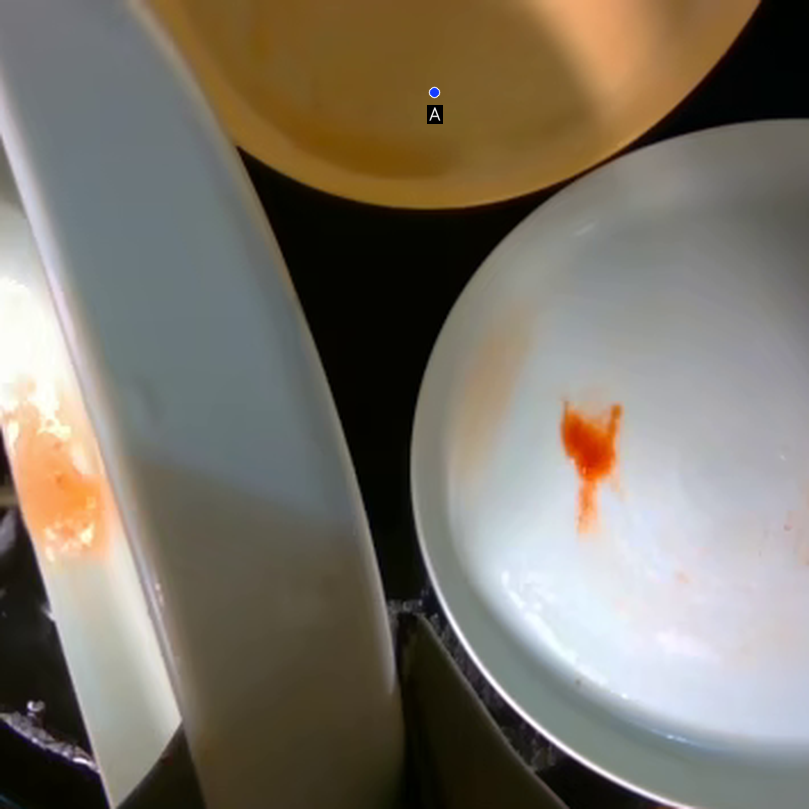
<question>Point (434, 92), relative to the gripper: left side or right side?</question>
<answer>right</answer>
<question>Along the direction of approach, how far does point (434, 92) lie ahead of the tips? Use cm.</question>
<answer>16.7</answer>
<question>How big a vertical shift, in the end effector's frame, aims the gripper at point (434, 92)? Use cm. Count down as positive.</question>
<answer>-6.5</answer>
